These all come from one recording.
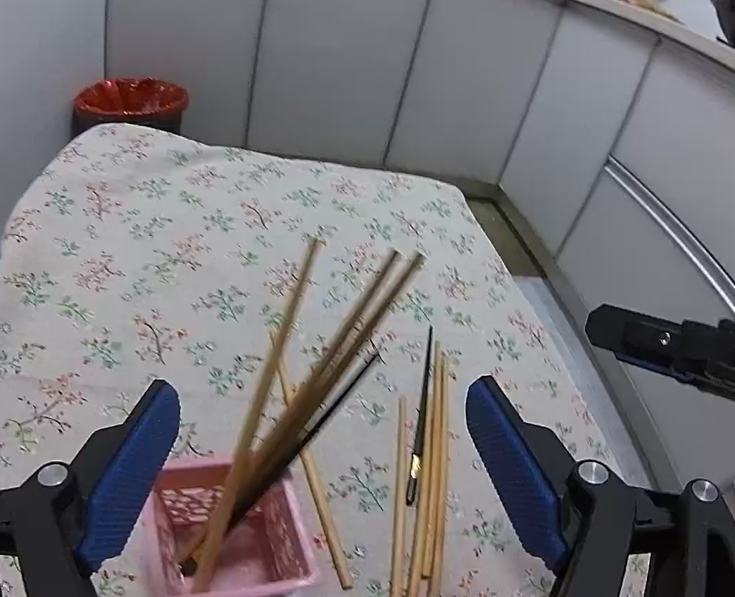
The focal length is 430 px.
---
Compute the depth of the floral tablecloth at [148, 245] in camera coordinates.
It's 42.4cm away.
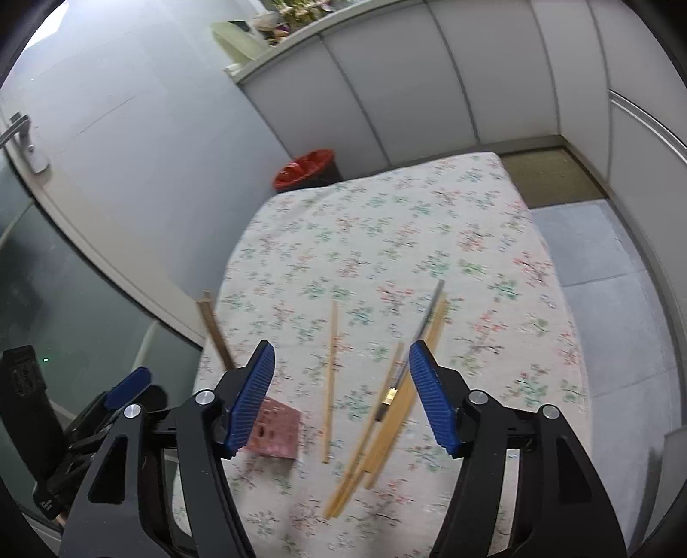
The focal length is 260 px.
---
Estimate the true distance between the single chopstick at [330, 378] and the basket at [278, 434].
It's about 10.2cm.
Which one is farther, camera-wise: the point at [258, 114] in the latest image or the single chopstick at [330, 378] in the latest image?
The point at [258, 114] in the latest image is more distant.
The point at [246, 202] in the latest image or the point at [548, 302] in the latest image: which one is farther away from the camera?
Looks like the point at [246, 202] in the latest image.
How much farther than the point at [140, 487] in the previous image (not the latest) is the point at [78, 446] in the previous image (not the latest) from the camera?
Looks like 17.5cm.
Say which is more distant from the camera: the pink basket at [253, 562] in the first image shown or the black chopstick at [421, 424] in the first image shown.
Looks like the black chopstick.
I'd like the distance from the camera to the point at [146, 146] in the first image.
I'd say 51.5cm.
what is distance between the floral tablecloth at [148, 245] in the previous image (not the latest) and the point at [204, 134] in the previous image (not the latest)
Around 74.5cm, point to point.
